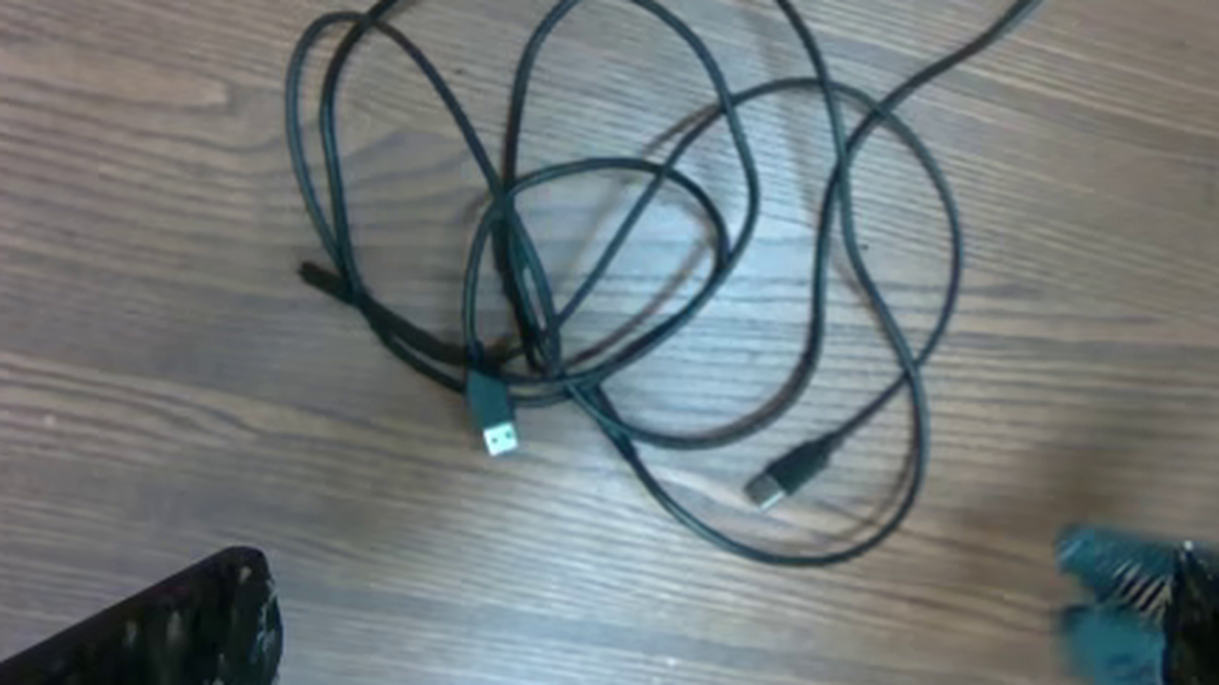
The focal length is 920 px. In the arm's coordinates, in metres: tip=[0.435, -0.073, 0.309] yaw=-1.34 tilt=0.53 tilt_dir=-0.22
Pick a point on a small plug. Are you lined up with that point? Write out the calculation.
Small plug: at (490, 403)
Spot straight below the gripper: (553, 369)
Offset right in the picture ~ -0.026 m
Offset up in the picture ~ -0.011 m
Picture right, in the arm's axes = (cos(yaw), sin(yaw)) = (cos(-1.34), sin(-1.34)) = (0.229, -0.973)
Picture up, in the arm's axes = (-sin(yaw), cos(yaw)) = (0.973, 0.229)
Move = offset right * picture right + offset up * picture up = -0.026 * (0.229, -0.973) + (-0.011) * (0.973, 0.229) = (-0.017, 0.023) m
Goal = tip + move = (0.435, -0.073) + (-0.017, 0.023) = (0.418, -0.050) m
Length of the move = sqrt((-0.017)**2 + 0.023**2) = 0.029 m
Lined up (within 0.02 m)? 0.029 >= 0.02, so no
